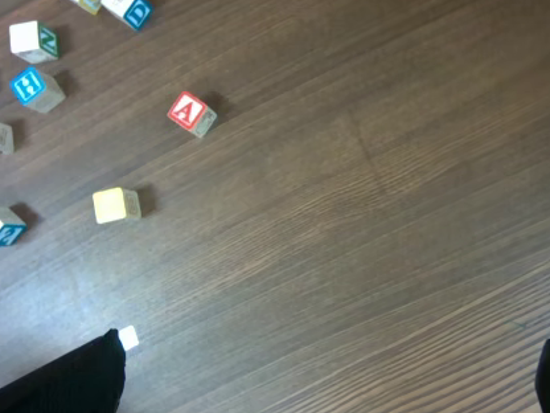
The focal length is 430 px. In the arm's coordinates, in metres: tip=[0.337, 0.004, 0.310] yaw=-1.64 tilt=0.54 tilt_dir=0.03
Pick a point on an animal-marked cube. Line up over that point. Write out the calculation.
Animal-marked cube: at (192, 114)
Where the gripper would land: (351, 275)
Gap right in the picture: about -0.154 m
Gap up in the picture: about 0.153 m
Picture right, in the arm's axes = (cos(yaw), sin(yaw)) = (cos(-1.64), sin(-1.64)) = (-0.069, -0.998)
Picture up, in the arm's axes = (-sin(yaw), cos(yaw)) = (0.998, -0.069)
Move = gap right * picture right + gap up * picture up = -0.154 * (-0.069, -0.998) + 0.153 * (0.998, -0.069) = (0.163, 0.143) m
New position = tip + move = (0.337, 0.004) + (0.163, 0.143) = (0.500, 0.147) m
Length of the move = sqrt(0.163^2 + 0.143^2) = 0.217 m
Lined up to begin with (within 0.02 m)? 0.217 >= 0.02, so no
